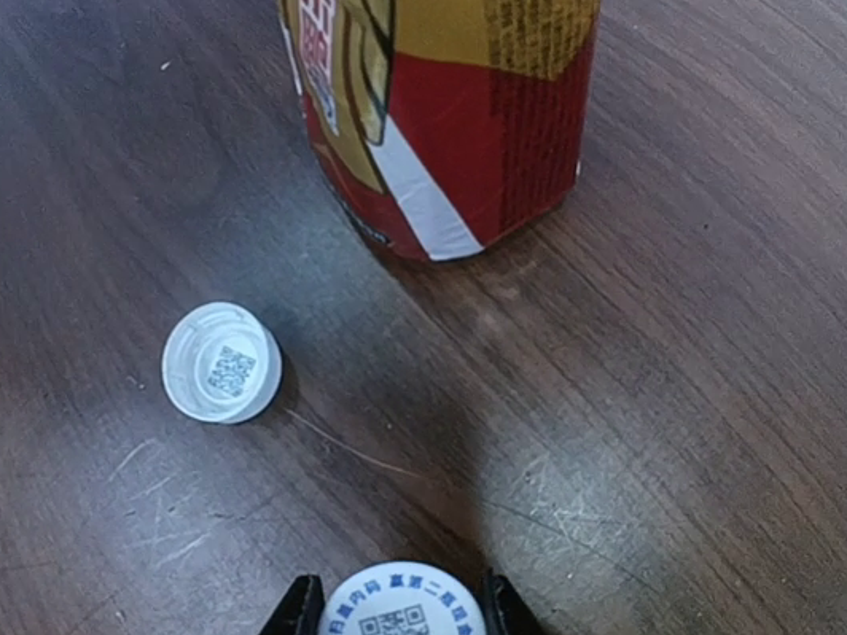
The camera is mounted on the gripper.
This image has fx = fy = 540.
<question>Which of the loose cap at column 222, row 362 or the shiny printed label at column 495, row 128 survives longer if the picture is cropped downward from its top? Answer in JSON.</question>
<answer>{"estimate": "the loose cap"}</answer>
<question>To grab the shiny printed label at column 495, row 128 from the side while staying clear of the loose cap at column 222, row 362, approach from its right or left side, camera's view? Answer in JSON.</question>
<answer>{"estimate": "right"}</answer>
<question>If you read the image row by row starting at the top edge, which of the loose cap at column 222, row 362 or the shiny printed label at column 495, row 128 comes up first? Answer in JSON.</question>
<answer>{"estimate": "the shiny printed label"}</answer>
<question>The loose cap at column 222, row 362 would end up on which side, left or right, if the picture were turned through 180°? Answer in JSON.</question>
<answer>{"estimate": "right"}</answer>
